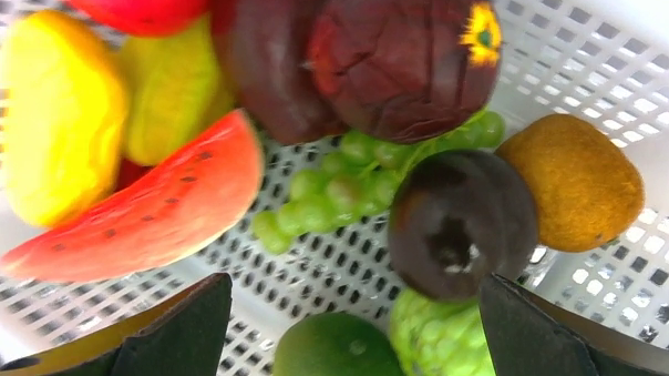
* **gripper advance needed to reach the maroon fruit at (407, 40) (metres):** 0.049
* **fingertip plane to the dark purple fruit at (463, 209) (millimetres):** 29
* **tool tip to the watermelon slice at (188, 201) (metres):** 0.127
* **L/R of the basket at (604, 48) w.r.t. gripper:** right
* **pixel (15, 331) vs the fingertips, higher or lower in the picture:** lower
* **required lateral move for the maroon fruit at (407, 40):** right
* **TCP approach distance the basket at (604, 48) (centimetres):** 6.2
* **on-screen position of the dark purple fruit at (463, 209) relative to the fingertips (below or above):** above
